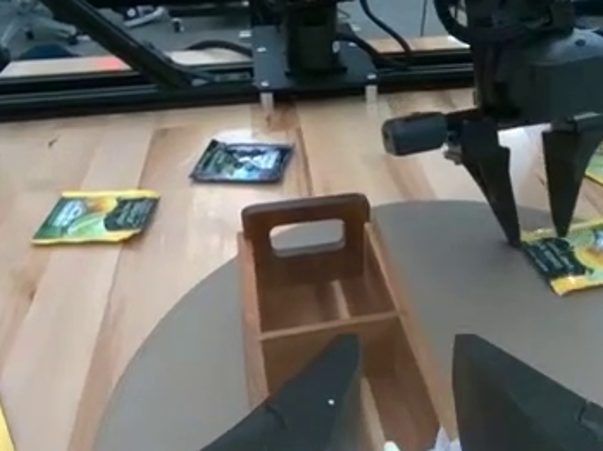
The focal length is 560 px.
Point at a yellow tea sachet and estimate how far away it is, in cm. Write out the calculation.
Location: (95, 216)
Edge pixels: (46, 218), (151, 215)
Size in pixels = √((151 − 46)² + (218 − 215)²) = 105 px
Real size ≈ 7.7 cm
Depth = focal length × real size / size in pixels = 560 × 7.7 / 105 = 41.1 cm
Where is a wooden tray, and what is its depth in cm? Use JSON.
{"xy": [321, 290], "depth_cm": 33.8}
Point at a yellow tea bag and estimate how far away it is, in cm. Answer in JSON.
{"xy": [593, 259], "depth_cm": 36.8}
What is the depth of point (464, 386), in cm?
9.8
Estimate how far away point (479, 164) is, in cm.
35.4
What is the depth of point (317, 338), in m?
0.275
